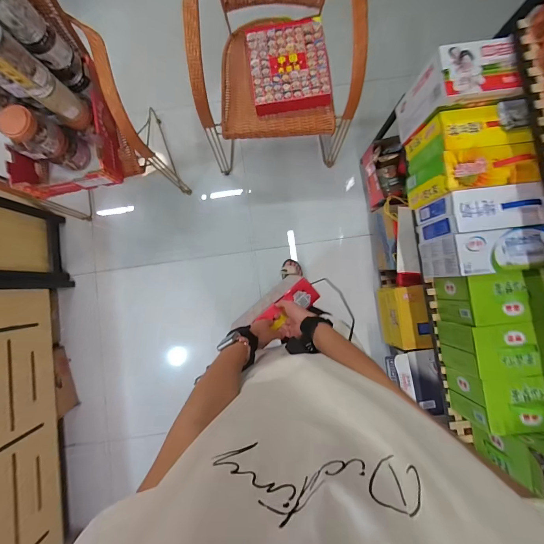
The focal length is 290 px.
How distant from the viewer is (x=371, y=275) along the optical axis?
4.554ft

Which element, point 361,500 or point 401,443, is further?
point 401,443

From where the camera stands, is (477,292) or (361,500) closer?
(361,500)

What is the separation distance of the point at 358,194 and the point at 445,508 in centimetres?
155.0

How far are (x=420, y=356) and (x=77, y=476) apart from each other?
1.52 meters

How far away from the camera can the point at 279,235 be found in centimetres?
171.2

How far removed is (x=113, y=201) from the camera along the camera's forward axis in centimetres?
137.3

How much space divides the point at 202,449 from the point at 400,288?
1063 mm

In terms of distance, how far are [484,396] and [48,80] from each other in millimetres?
1437

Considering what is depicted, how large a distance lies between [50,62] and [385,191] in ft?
3.94

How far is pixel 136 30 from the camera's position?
125.9 cm

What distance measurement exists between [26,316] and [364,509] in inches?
55.82

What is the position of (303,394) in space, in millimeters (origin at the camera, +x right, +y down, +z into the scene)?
(36, 138, 337)

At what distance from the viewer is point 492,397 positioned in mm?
772

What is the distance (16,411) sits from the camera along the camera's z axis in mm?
1092

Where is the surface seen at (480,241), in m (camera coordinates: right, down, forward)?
(0.553, -0.084, 0.760)

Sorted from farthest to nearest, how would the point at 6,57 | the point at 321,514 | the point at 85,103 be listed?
1. the point at 85,103
2. the point at 6,57
3. the point at 321,514

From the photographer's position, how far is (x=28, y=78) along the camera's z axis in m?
0.70

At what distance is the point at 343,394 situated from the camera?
32.0 centimetres

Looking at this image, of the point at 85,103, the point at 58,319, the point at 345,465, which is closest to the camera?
the point at 345,465

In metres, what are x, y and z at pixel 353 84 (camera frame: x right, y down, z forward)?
(0.255, -0.591, 0.875)

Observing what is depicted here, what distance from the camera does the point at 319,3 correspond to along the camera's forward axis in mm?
908

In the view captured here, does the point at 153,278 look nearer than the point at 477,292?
No
